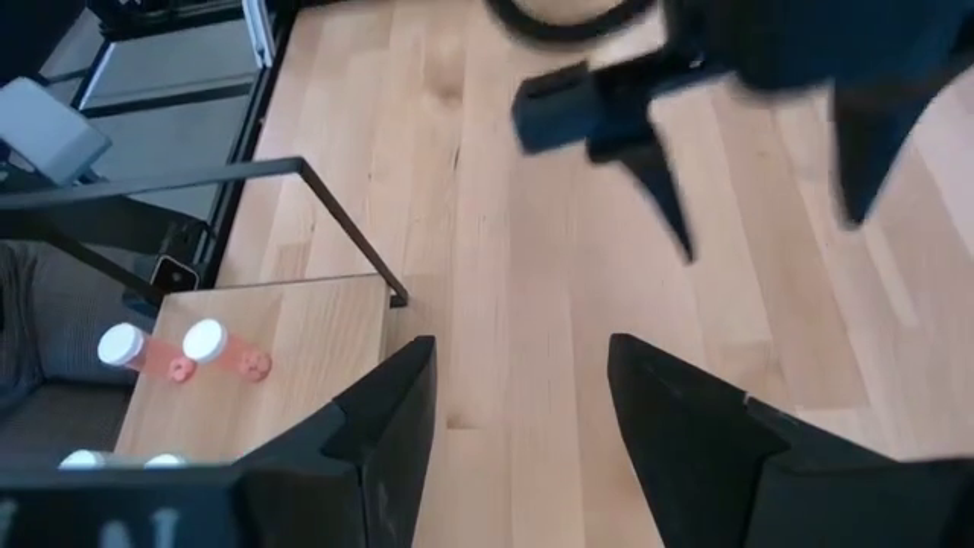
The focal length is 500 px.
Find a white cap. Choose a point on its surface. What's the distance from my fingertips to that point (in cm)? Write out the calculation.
Where the fingertips would meet: pixel (536, 357), depth ~ 10.9 cm
White cap: pixel (124, 340), depth ~ 32.1 cm
Forward = object depth - fingertip depth = 32.1 - 10.9 = 21.2 cm
Right of the fingertips ~ -25.0 cm
Down from the fingertips ~ 2.5 cm
Total distance = sqrt(forward**2 + right**2 + down**2) = sqrt(21.2**2 + (-25.0)**2 + 2.5**2) = 32.9 cm
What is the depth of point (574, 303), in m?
0.386
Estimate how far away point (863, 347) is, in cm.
32.9
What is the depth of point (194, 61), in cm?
64.4
